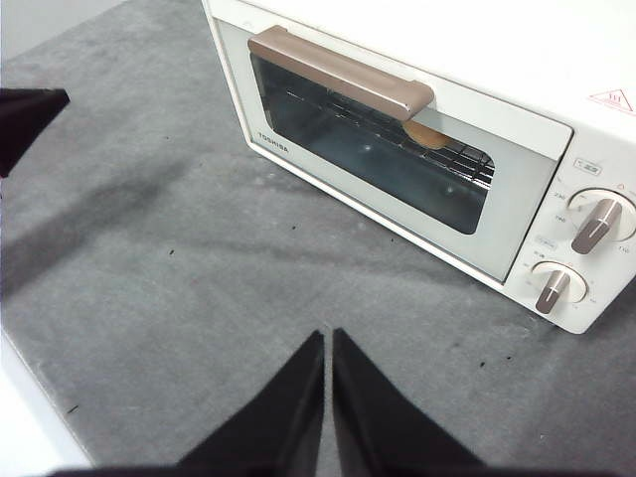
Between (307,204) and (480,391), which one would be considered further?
(307,204)

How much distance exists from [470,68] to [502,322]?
219mm

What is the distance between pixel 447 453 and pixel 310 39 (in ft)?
1.028

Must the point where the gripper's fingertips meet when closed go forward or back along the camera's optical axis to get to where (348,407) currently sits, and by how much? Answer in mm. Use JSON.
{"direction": "back", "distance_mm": 33}

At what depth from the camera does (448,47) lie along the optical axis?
0.876ft

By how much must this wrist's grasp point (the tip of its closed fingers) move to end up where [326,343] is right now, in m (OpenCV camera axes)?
(0.000, 0.061, 0.259)

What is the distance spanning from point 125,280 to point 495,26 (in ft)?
1.242

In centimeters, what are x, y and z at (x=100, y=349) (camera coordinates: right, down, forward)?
(-19.8, 9.9, 39.6)

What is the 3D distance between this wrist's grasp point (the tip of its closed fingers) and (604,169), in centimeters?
18.7

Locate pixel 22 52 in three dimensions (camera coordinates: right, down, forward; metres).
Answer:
(-0.478, -0.292, 0.705)

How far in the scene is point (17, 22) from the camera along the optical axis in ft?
2.239

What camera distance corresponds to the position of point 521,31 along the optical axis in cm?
26.5

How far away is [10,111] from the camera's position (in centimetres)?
30.7

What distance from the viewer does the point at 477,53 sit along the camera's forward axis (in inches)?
10.23

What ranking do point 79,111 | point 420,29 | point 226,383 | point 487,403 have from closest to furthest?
point 420,29 → point 487,403 → point 226,383 → point 79,111

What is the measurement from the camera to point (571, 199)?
0.254m

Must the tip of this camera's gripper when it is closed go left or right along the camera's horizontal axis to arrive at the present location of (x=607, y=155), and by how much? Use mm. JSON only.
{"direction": "right", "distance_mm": 138}

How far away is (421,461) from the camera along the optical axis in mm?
67

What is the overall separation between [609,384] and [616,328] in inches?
1.94

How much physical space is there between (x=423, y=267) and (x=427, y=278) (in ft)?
0.039

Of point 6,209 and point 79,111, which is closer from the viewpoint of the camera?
point 6,209

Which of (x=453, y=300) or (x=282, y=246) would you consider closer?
(x=453, y=300)

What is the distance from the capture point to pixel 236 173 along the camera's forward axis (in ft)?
1.667

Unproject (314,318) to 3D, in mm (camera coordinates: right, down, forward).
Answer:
(-10, 72, 396)

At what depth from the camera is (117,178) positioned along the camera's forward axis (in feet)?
1.703

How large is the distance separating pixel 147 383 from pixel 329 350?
154 mm

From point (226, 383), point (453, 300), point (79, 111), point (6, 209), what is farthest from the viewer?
point (79, 111)
